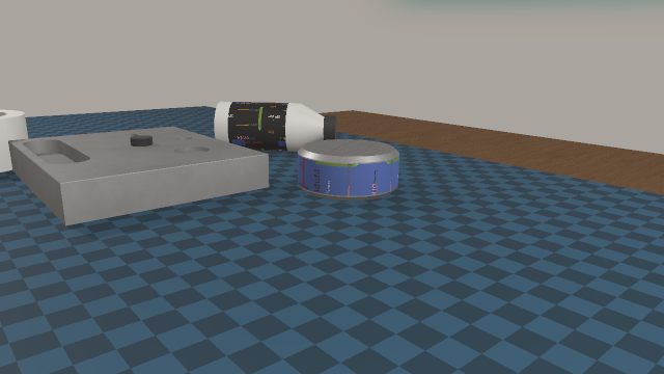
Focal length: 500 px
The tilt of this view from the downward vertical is 75°.
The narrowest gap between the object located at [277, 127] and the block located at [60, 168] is 0.031 meters.
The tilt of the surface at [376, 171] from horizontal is 90°.
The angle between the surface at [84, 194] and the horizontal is 90°.
